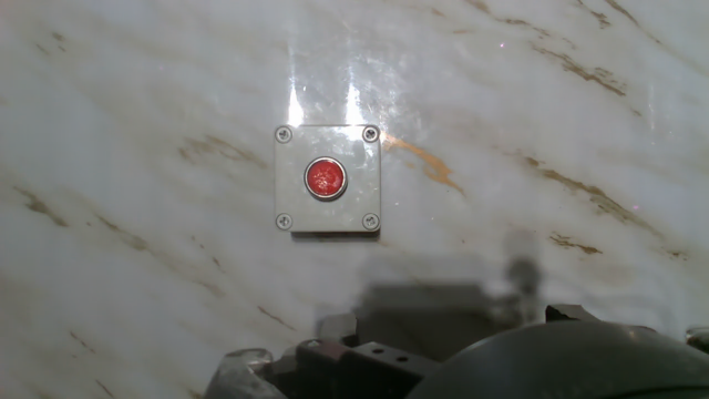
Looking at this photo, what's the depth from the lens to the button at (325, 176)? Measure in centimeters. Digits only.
33.6
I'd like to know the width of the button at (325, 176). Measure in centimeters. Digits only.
2.7
